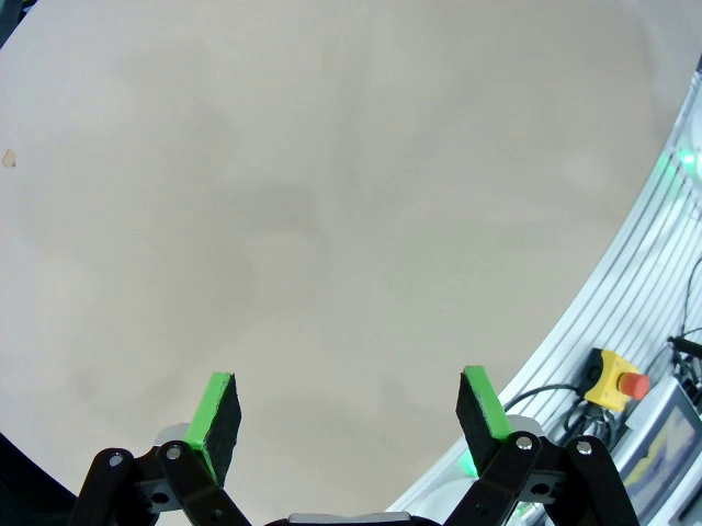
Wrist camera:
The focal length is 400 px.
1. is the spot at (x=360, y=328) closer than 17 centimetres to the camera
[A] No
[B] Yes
A
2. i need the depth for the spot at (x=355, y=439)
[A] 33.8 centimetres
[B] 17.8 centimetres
A
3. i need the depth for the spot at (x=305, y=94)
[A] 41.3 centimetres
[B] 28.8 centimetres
B
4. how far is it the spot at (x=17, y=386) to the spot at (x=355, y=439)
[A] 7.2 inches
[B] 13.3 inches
B
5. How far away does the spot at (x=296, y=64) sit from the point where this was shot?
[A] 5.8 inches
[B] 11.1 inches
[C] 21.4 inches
B
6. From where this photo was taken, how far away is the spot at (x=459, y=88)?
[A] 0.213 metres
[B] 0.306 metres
B
